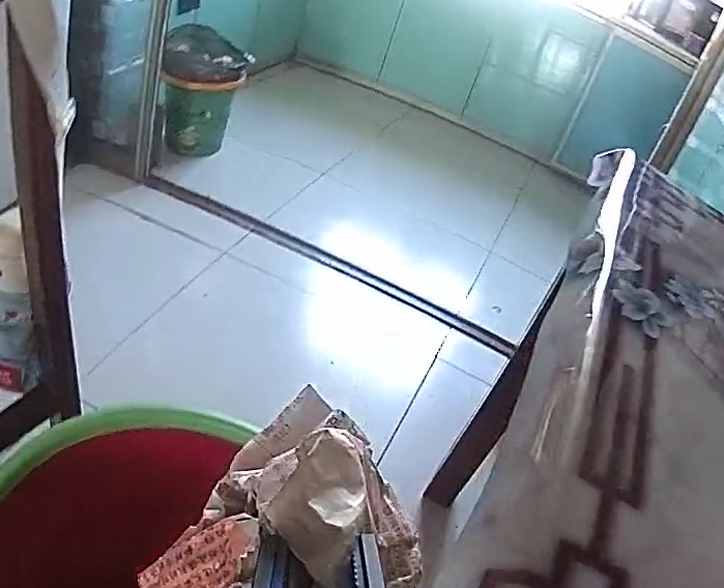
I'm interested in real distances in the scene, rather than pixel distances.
Say how far the point at (568, 495) is from the point at (320, 131). Round it. Say it as you would aloud.
two hundred fifteen centimetres

Are the camera and the point at (425, 97) more than 170 centimetres apart?
yes

Am I right that the point at (568, 495) is closer to the camera than the point at (640, 53), or not?
yes

i need the depth for the point at (320, 131)
Round it. Say it as you would aloud.
two hundred thirty-two centimetres

Checking: how far is the point at (425, 97) from the point at (549, 226)? Round it. Say it as you would aloud.
eighty-nine centimetres

